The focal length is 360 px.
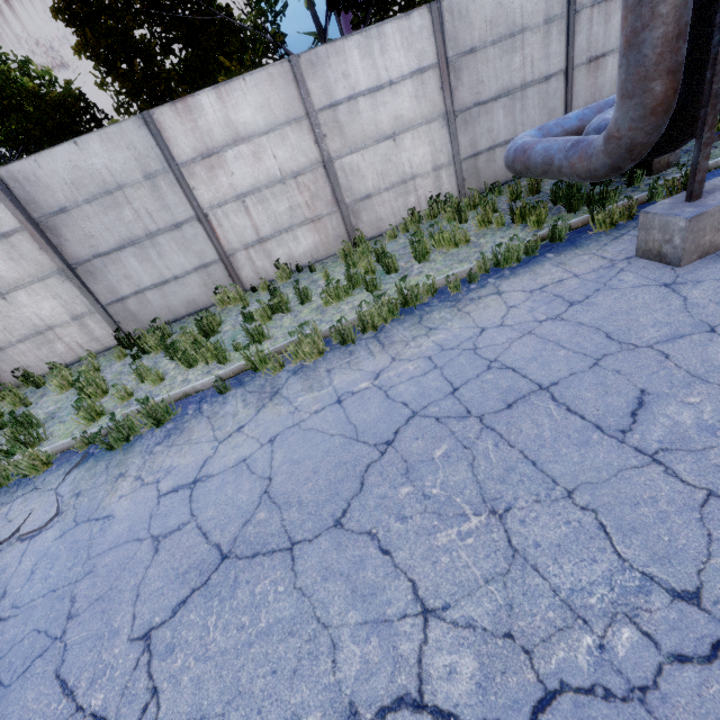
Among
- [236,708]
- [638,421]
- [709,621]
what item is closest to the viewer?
[709,621]

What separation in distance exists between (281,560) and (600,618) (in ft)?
6.87

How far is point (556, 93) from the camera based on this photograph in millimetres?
8219

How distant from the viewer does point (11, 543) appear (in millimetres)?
3969

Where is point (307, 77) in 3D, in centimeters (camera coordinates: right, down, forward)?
(-101, -545, 694)

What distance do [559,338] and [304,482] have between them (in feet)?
9.90

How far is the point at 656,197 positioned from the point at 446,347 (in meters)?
4.53

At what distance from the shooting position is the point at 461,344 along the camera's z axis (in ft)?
14.0

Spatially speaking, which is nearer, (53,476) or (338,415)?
(338,415)

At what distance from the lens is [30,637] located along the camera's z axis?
2957 mm

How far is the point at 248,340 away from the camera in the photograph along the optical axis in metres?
6.06

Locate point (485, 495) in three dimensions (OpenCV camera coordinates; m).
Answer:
(0.94, 1.02, 2.70)

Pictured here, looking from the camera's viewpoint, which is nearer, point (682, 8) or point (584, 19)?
point (682, 8)

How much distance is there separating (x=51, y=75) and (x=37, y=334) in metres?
9.63

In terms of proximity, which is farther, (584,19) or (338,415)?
(584,19)

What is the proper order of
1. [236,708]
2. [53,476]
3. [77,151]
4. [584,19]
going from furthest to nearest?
[584,19] → [77,151] → [53,476] → [236,708]

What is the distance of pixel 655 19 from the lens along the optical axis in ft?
11.7

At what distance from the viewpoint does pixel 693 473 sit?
237cm

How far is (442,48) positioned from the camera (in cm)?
725

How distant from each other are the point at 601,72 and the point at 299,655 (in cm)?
1191

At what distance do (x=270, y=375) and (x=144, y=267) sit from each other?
4825mm

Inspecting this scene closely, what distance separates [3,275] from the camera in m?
7.06

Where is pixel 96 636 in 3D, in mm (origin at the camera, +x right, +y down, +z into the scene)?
(-2040, 2135, 2783)
